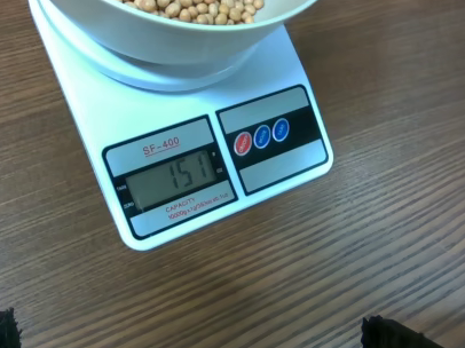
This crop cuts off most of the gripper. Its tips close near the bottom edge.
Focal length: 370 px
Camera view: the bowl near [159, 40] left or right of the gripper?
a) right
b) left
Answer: b
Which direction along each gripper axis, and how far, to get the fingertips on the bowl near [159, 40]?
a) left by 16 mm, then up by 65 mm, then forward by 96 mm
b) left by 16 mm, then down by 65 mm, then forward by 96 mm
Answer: a
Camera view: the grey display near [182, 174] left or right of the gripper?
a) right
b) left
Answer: b
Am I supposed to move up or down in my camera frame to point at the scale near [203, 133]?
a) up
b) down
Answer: a
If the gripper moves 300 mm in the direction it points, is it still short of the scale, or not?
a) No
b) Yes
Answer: a
